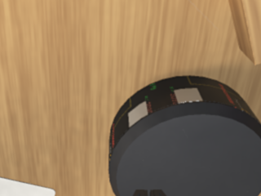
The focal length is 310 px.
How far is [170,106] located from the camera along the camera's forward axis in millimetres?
142

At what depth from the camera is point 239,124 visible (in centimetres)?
14.4

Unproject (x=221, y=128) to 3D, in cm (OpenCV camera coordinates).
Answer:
(4.2, 1.4, 14.5)

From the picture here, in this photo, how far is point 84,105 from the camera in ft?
0.578

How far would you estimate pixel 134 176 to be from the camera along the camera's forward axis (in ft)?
0.518

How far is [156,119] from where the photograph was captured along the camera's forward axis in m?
0.143

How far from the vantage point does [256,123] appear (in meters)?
0.148

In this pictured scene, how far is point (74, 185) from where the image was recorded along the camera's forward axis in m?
0.208

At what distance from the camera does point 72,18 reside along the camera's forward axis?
5.90 inches

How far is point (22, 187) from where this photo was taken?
0.206 meters
